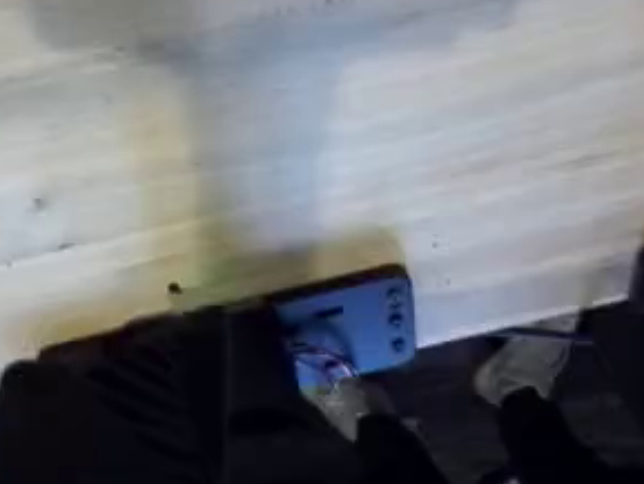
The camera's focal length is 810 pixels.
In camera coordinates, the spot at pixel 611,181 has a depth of 0.425 meters.
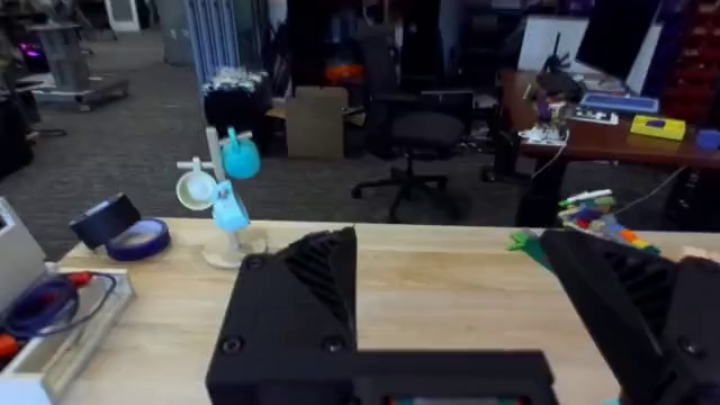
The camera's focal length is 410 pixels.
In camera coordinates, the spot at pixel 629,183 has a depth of 2.951 meters.
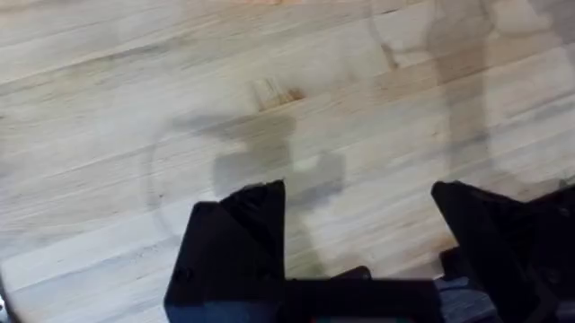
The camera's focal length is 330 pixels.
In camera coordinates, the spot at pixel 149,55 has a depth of 0.471 meters.
